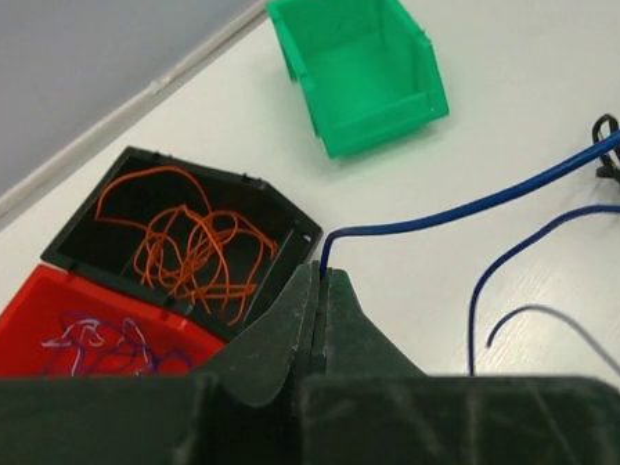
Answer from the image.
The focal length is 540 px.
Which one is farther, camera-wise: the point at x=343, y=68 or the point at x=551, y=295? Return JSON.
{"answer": "point at x=343, y=68"}

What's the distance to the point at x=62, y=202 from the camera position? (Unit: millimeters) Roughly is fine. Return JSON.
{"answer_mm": 562}

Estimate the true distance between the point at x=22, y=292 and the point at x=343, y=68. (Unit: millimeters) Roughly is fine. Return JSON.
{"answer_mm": 370}

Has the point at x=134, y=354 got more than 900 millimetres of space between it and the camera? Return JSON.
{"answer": false}

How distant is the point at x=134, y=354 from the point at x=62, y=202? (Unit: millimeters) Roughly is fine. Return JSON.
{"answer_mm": 210}

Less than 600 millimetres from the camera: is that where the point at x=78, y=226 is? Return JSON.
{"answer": true}

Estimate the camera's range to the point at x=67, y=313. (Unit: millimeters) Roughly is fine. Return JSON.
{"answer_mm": 436}

